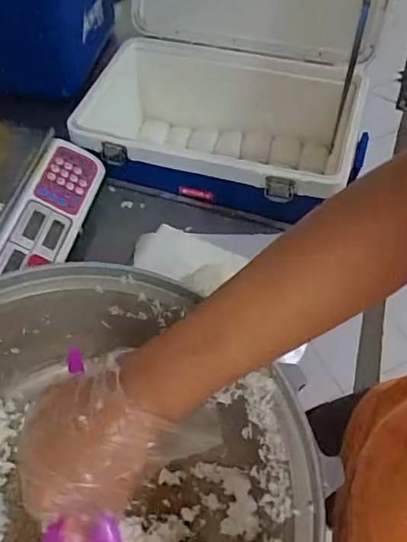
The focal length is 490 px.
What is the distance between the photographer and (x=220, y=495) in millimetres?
595

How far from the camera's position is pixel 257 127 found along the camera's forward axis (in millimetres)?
1063

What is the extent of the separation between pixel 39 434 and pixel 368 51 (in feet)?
2.852

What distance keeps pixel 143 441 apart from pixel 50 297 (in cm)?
29.9

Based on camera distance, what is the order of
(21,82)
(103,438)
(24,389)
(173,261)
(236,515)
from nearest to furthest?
(103,438), (236,515), (24,389), (173,261), (21,82)

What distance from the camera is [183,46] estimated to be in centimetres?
100.4

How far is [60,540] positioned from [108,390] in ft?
0.420

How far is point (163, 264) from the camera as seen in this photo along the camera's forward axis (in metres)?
0.808

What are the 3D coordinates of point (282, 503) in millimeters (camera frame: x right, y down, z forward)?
(75, 223, 476)

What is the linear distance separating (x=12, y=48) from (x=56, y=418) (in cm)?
81.7

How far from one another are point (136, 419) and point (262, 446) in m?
0.260

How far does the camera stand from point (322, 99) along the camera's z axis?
999 millimetres

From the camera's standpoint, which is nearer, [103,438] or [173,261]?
[103,438]

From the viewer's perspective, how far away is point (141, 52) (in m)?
1.009

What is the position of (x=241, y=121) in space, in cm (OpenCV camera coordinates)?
(7.9, -31.7, 105.7)

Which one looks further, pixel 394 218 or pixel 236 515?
pixel 236 515

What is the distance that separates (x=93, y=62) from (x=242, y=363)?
33.66 inches

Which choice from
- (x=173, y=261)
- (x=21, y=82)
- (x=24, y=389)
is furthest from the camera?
(x=21, y=82)

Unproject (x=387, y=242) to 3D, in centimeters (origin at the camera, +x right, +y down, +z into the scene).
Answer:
(12.3, -1.9, 33.7)

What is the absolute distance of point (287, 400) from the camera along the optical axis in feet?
1.623

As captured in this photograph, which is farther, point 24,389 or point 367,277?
point 24,389

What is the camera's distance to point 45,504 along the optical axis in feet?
1.090

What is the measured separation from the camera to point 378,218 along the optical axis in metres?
0.336
